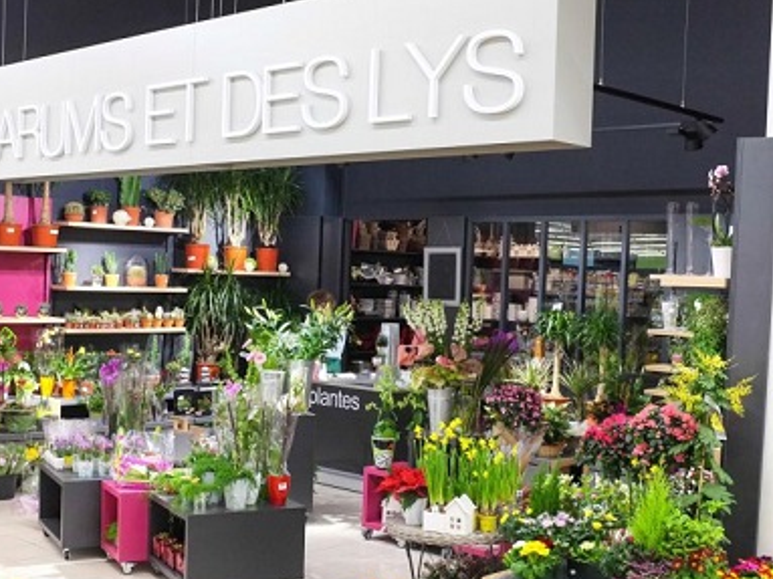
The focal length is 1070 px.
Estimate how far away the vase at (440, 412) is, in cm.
615.2
